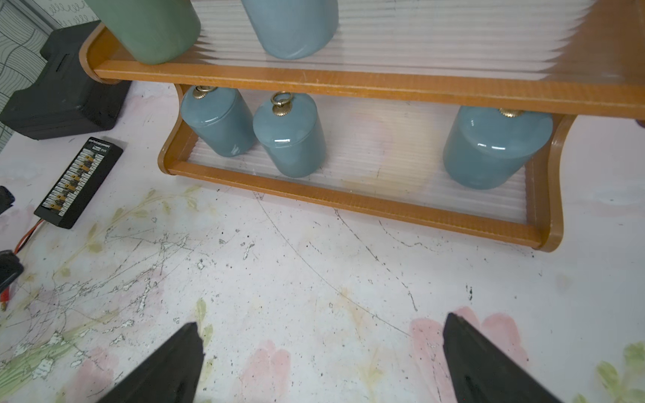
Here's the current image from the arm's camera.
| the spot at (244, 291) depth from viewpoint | 0.314 m |
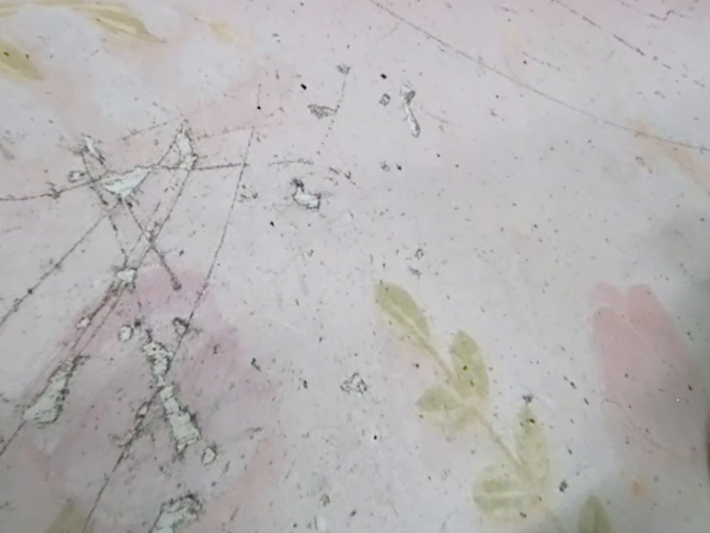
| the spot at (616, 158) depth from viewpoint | 0.339 m |
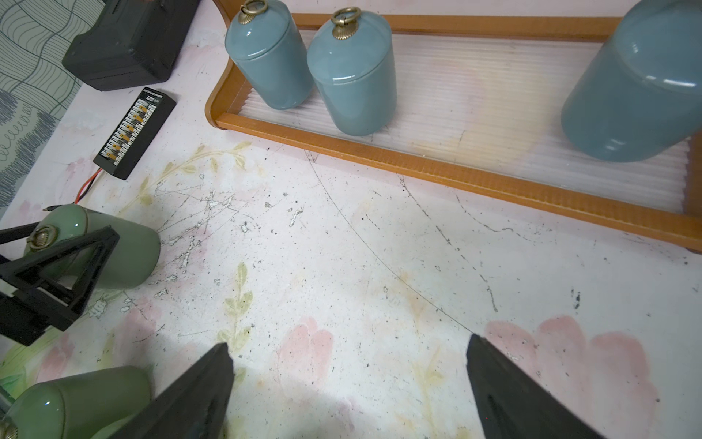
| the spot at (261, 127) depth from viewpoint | 0.304 m |
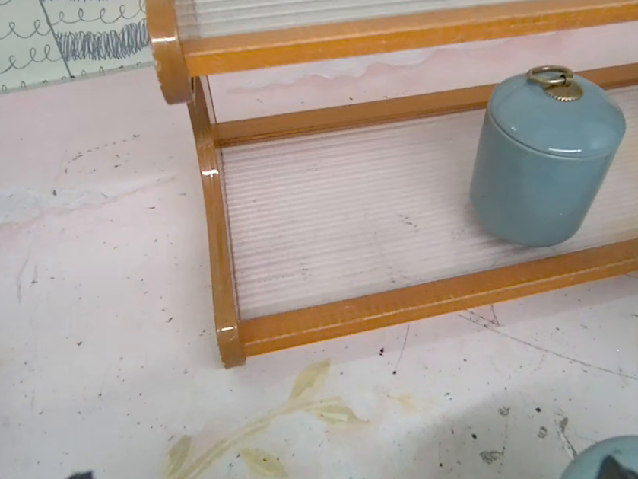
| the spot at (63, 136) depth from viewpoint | 0.426 m |
